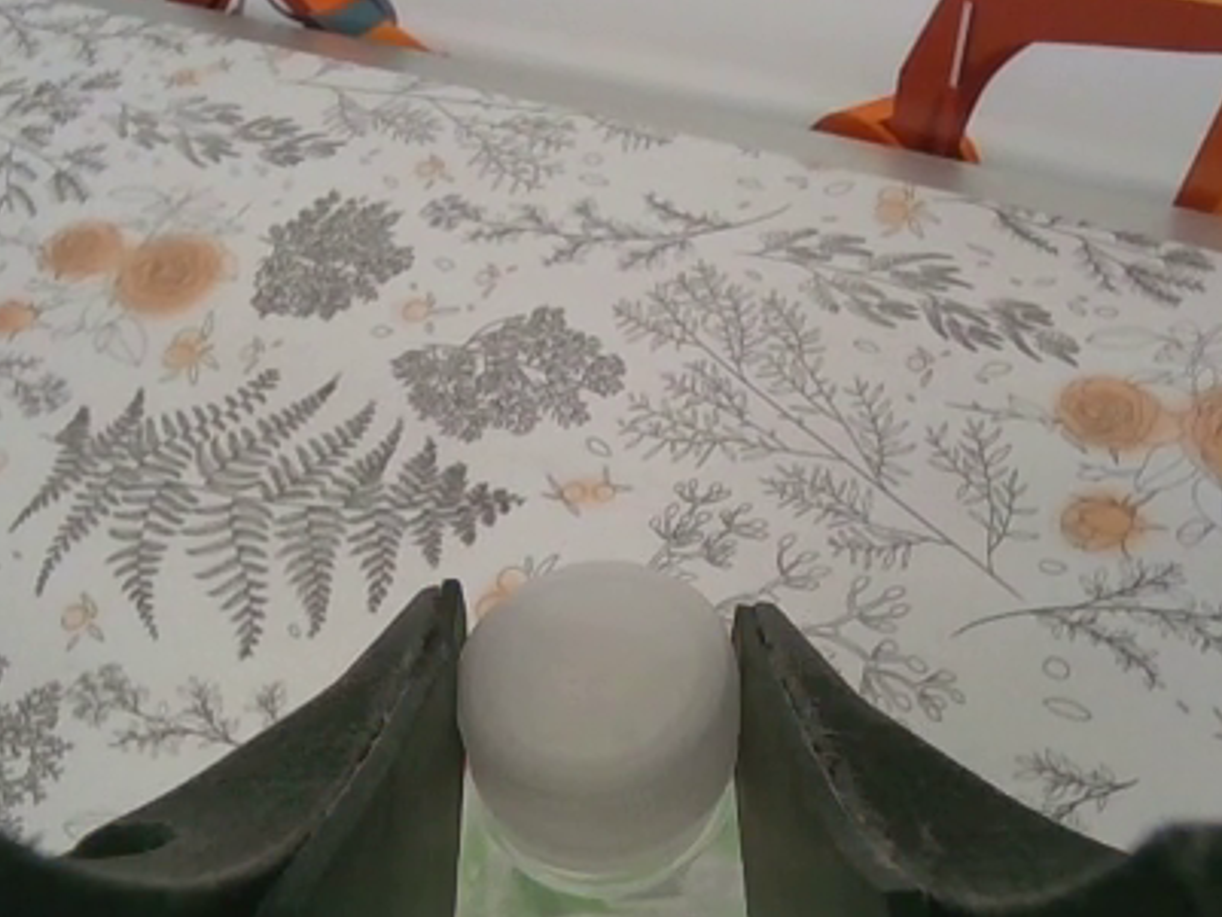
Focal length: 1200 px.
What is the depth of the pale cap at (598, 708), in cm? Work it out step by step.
True size: about 3.5 cm
Opposite edges: (598, 562), (598, 875)
Size in pixels = 875 - 562 = 313 px
Distance = focal length * true size / size in pixels = 1200 * 3.5 / 313 = 13.4 cm
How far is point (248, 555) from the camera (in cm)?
35.3
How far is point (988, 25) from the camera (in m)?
0.406
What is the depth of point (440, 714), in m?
0.113
